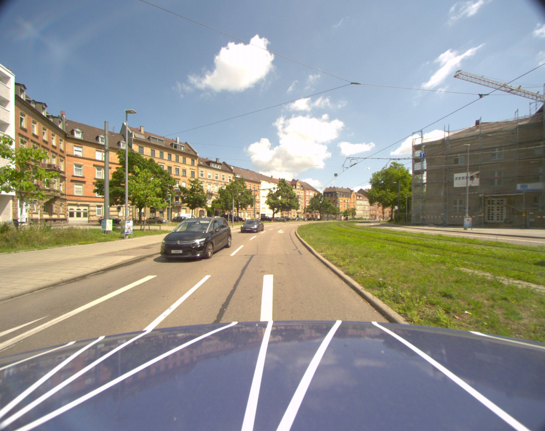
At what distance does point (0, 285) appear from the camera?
4.80 m

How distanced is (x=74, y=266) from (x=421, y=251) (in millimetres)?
13492

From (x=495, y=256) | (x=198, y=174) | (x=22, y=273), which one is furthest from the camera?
(x=198, y=174)

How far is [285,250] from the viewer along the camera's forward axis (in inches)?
405

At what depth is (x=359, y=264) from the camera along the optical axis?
6.42 meters

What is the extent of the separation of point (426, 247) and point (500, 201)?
28500mm

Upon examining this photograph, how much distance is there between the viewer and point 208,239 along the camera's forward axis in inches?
310

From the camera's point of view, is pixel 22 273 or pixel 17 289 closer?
pixel 17 289

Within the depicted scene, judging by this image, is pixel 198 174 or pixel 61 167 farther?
pixel 198 174

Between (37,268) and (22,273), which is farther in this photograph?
(37,268)

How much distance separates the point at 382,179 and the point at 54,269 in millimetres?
69097

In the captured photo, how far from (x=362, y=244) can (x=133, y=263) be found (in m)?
10.5

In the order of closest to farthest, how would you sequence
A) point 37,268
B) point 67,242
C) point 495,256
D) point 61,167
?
1. point 37,268
2. point 495,256
3. point 67,242
4. point 61,167

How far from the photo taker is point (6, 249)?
8.61 meters

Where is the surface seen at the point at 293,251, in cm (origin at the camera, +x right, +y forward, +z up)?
(102, 984, -178)

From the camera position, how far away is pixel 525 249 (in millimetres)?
9194

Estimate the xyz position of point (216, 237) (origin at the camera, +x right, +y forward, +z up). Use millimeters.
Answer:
(-2419, 8662, -937)

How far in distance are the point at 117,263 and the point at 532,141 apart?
4131 cm

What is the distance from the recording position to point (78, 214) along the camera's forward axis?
3781 cm

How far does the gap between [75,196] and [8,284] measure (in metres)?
44.5

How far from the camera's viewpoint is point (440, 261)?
664cm

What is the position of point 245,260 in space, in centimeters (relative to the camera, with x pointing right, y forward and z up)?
(-108, 797, -181)

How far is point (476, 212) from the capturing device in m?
28.1
